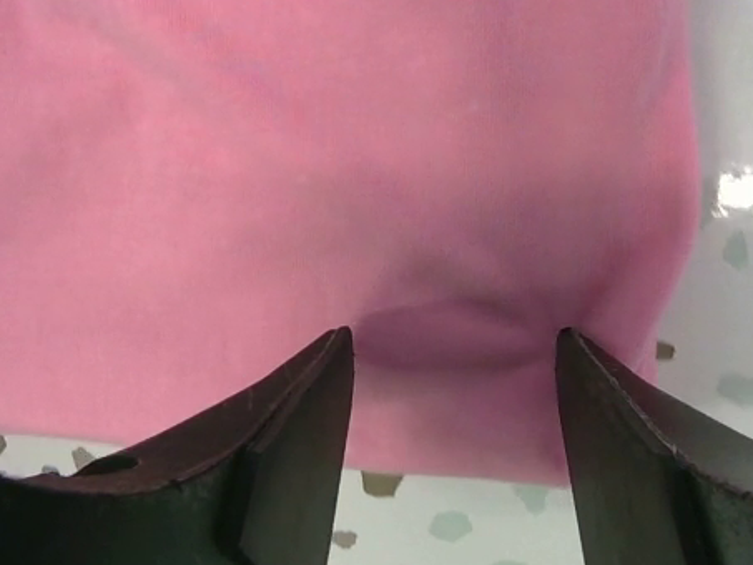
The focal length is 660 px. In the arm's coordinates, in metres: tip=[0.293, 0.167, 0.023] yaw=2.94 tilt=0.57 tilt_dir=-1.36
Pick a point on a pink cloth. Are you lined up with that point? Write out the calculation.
Pink cloth: at (243, 107)
Going straight down, the gripper lands at: (459, 334)
Error right in the image ≈ -0.049 m
Error up in the image ≈ 0.052 m
Image right, in the arm's axes = (cos(yaw), sin(yaw)) = (cos(2.94), sin(2.94)) = (-0.980, 0.200)
Image up, in the arm's axes = (-sin(yaw), cos(yaw)) = (-0.200, -0.980)
Move = error right · image right + error up · image up = -0.049 · (-0.980, 0.200) + 0.052 · (-0.200, -0.980) = (0.038, -0.061) m
Target = tip + move = (0.293, 0.167) + (0.038, -0.061) = (0.331, 0.106) m
Length of the move = √(0.038² + (-0.061)²) = 0.072 m
Lined up (within 0.02 m)? 0.072 ≥ 0.02, so no
